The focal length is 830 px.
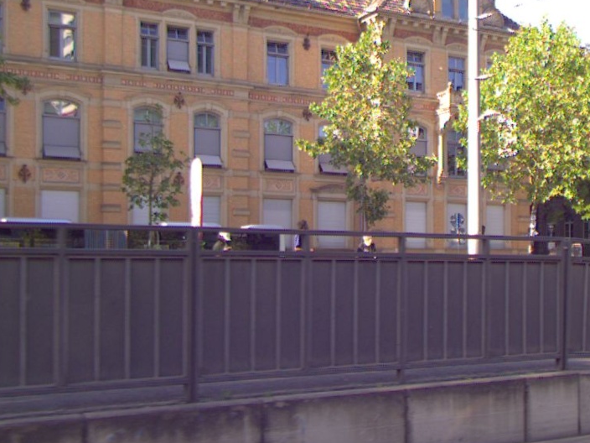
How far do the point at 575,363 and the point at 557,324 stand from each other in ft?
1.13

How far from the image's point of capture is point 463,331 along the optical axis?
5.58 m

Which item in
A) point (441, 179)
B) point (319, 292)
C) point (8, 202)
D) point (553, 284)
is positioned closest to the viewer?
point (319, 292)

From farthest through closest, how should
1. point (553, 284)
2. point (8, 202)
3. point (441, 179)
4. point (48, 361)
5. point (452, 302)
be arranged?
point (441, 179) > point (8, 202) > point (553, 284) > point (452, 302) > point (48, 361)

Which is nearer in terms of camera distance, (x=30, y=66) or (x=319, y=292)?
(x=319, y=292)

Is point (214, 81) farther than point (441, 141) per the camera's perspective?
No

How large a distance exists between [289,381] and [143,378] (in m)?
1.00

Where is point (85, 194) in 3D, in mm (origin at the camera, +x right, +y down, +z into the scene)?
(-9764, -1210, 39848)

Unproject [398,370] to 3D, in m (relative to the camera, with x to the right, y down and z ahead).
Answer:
(0.71, 0.96, 5.52)

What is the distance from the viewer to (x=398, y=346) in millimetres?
5376

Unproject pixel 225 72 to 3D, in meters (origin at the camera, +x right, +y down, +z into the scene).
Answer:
(-3.46, -7.33, 42.92)

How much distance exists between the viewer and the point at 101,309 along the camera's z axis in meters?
4.53

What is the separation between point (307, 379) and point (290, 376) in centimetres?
13

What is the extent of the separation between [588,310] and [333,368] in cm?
226

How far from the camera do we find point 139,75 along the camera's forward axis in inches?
1610

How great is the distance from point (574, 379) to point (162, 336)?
10.0ft

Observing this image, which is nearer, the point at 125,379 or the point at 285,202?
the point at 125,379

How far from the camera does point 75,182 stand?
39.7 m

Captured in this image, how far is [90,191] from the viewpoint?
131 ft

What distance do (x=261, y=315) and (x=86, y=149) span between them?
3649 cm

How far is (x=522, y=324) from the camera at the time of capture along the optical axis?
581cm

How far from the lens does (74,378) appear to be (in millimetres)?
4449

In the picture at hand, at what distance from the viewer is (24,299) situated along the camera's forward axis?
442 cm
